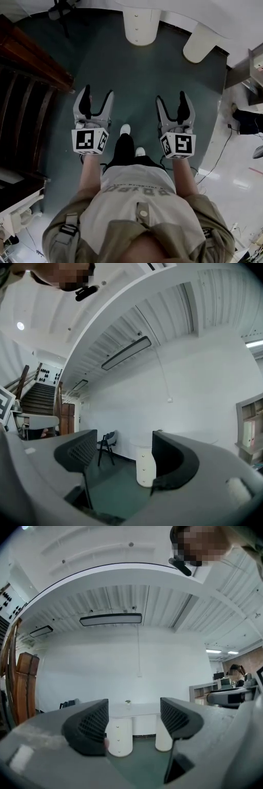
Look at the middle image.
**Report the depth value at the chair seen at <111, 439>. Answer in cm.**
~149.0 centimetres

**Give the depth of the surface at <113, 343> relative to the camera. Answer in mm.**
~1401 millimetres

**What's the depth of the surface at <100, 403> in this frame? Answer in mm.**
~2452 millimetres

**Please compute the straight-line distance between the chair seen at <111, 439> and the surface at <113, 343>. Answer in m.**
~2.029 metres

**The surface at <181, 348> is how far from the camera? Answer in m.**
~1.266 metres

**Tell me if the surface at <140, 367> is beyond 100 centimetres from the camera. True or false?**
True

